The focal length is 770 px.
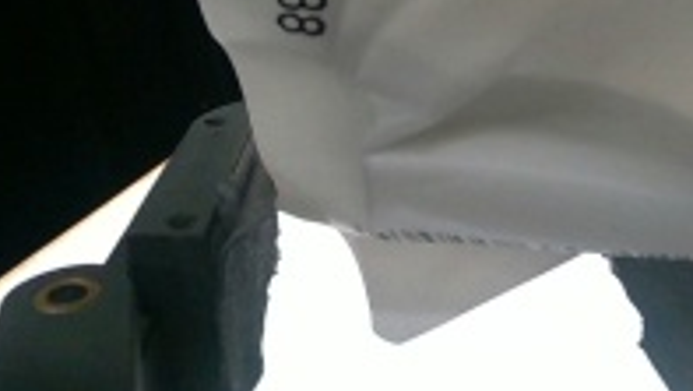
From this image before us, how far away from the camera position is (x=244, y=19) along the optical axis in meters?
0.09

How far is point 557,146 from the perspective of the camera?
0.09 m

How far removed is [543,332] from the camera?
0.31 meters

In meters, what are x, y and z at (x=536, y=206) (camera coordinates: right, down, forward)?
(0.023, 0.001, 0.091)

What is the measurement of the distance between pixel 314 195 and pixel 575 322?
24.8cm

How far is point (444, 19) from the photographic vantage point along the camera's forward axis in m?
0.08

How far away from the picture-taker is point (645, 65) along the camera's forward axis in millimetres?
82

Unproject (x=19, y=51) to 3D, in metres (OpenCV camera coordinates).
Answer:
(-0.466, -0.208, 1.093)

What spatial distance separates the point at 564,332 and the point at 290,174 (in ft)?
0.81

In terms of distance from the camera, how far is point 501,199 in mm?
92

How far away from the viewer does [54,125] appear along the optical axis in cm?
114.7

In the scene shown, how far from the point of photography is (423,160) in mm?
93

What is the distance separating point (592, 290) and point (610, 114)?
257 mm

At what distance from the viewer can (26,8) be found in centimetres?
110.7

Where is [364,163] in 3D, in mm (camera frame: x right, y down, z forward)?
(2, -4, 97)

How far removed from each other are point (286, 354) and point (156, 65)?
105.1 centimetres
